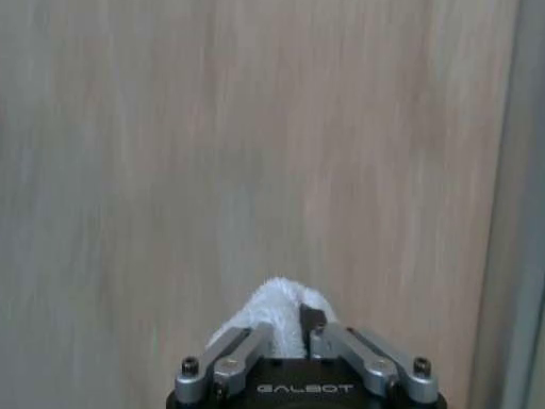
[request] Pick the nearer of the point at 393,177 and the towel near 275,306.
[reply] the towel near 275,306
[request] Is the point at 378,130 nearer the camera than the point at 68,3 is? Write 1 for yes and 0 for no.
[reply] 0
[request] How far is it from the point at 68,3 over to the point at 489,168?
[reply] about 318 millimeters
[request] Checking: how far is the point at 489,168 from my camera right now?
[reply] about 276 millimeters
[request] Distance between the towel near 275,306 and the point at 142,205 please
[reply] about 134 millimeters
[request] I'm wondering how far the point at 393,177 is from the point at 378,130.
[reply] about 32 millimeters
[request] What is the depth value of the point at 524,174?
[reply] about 280 millimeters
